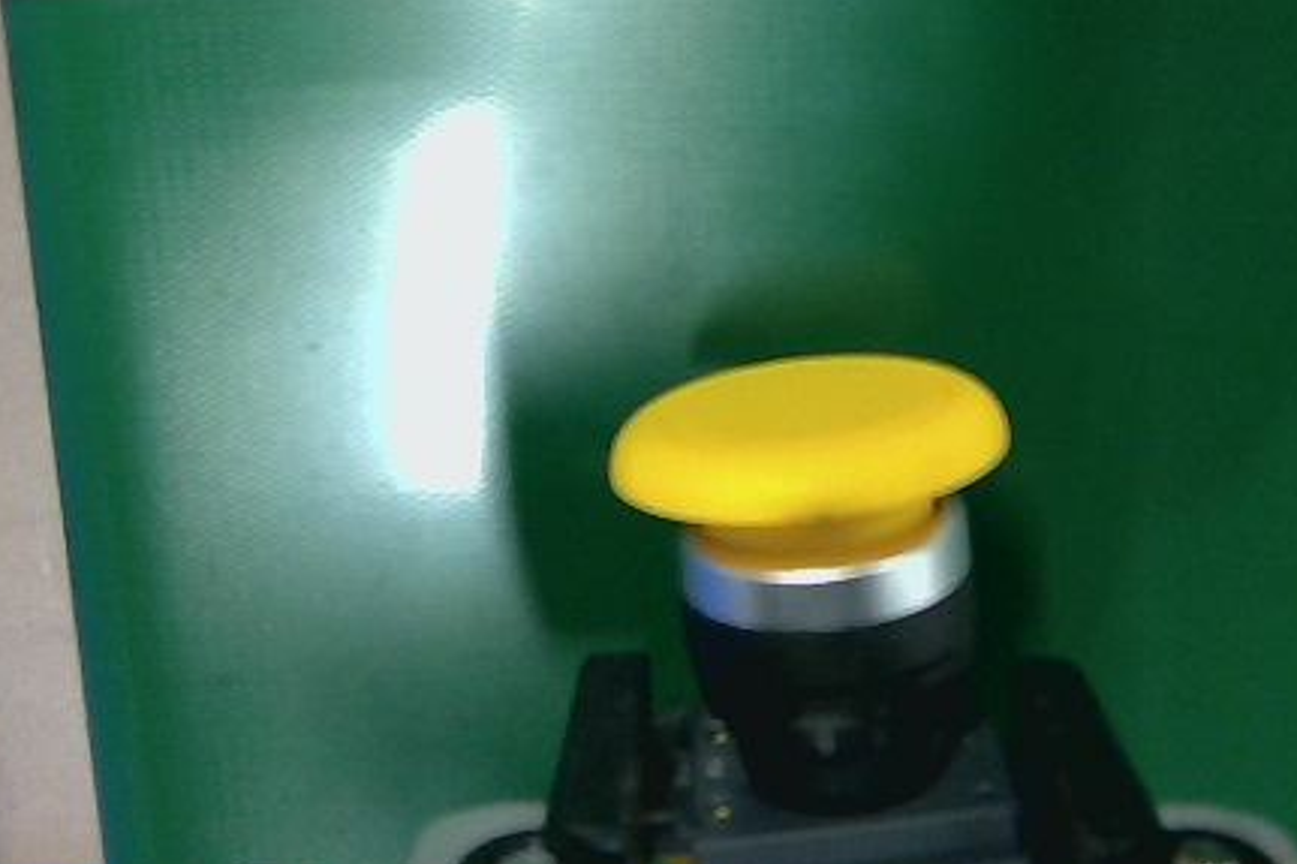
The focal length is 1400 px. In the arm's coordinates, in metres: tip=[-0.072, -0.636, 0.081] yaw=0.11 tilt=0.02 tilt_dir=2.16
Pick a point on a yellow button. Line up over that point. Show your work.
Yellow button: at (804, 459)
Spot straight below the gripper: (850, 737)
Error right in the picture ≈ -0.005 m
Error up in the picture ≈ 0.037 m
Picture right, in the arm's axes = (cos(yaw), sin(yaw)) = (cos(0.11), sin(0.11)) = (0.994, 0.110)
Picture up, in the arm's axes = (-sin(yaw), cos(yaw)) = (-0.110, 0.994)
Move = error right × picture right + error up × picture up = -0.005 × (0.994, 0.110) + 0.037 × (-0.110, 0.994) = (-0.009, 0.036) m
Goal = tip + move = (-0.072, -0.636) + (-0.009, 0.036) = (-0.081, -0.600) m
Distance to move = √((-0.009)² + 0.036²) = 0.037 m
Lined up to begin with (within 0.02 m)? 0.037 ≥ 0.02, so no
